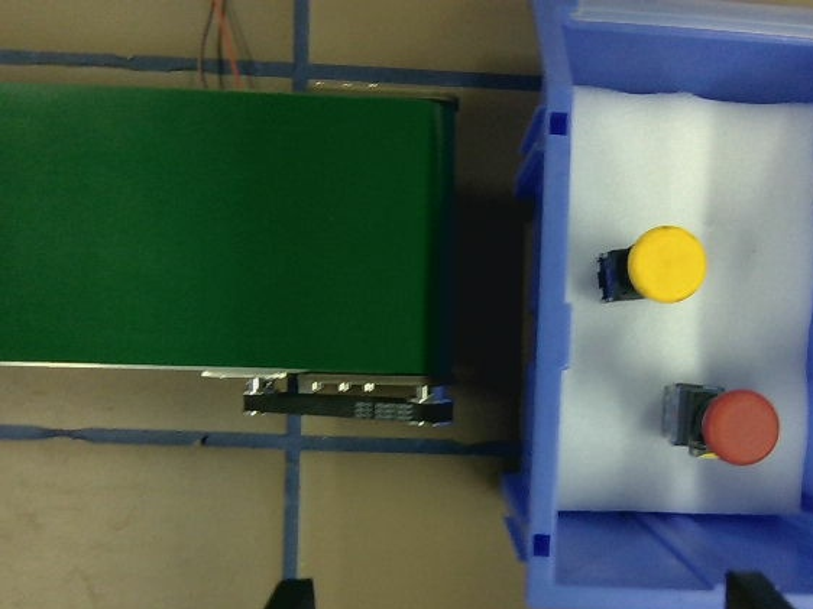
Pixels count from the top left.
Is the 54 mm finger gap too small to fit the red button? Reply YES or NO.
NO

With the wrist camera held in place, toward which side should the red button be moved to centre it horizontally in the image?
left

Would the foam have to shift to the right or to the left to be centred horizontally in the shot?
left

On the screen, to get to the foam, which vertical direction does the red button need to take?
up

